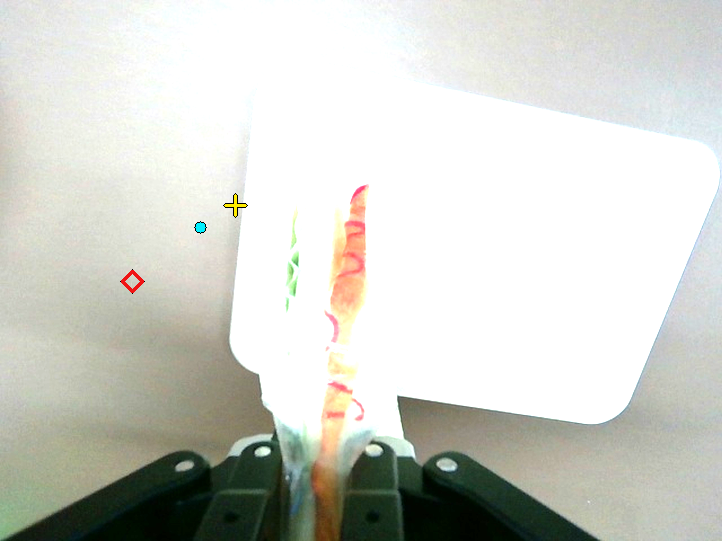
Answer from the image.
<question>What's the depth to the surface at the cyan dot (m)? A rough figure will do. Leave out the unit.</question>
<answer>0.37</answer>
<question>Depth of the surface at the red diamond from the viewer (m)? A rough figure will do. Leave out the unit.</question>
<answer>0.38</answer>
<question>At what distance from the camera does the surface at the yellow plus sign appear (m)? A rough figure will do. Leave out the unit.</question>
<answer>0.36</answer>
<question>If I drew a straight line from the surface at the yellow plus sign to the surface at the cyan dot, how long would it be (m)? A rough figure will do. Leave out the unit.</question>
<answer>0.04</answer>
